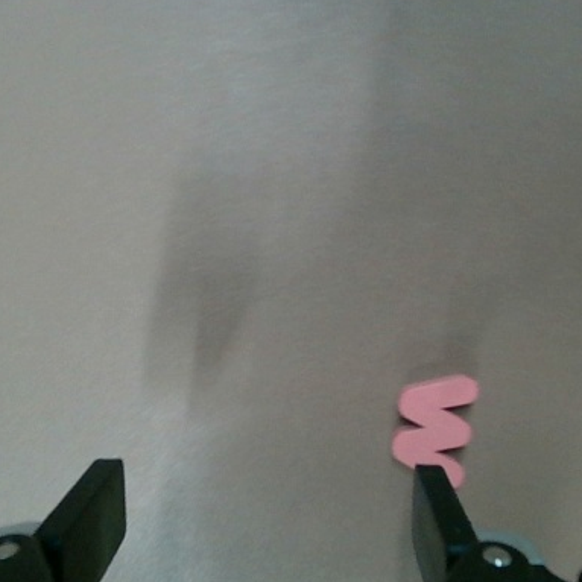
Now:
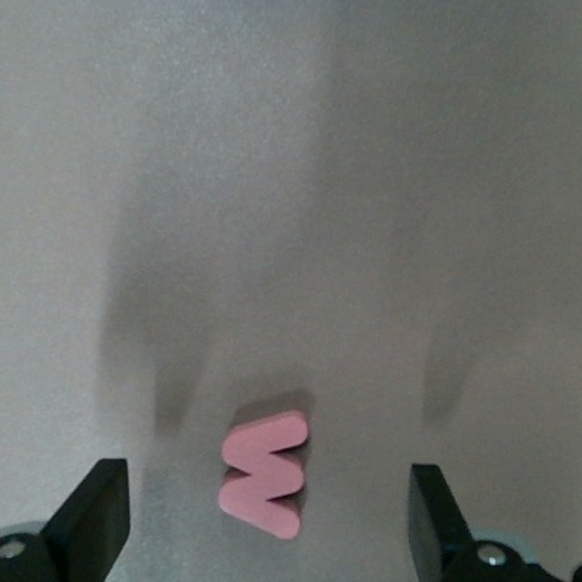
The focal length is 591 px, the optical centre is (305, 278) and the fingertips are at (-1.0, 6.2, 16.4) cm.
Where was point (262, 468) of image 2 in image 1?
[435, 421]
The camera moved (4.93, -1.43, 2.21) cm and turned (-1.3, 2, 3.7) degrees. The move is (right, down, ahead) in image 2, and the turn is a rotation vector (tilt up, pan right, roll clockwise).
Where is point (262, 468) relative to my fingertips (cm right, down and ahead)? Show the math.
Same point in image 1: (435, 421)
Lens distortion: small
Corrected for the turn = (435, 421) rotated by (1.3, -2, -3.7) degrees = (421, 398)
Shift in x = 421 - 262 = 159 px
Pixels from centre = 421 - 305 = 116 px
Depth = (focal length * move right - pixels from centre * move ahead) / shift = (591 * 4.93 - 116 * 2.21) / 159 = (2913.63 - 256.36) / 159 = 2657.27 / 159 = 16.7 cm
Right of the camera = (x - centre x) * depth / focal length = (262 - 305) * 16.7 / 591 = -1.2 cm
Down from the camera = (y - centre y) * depth / focal length = (468 - 278) * 16.7 / 591 = 5.4 cm
From the fingertips = (right, down, depth) - fingertips = (-1.2, 5.4, 16.7) - (-1.0, 6.2, 16.4) = (-0.2, -0.8, 0.3) cm
Between the fingers? yes
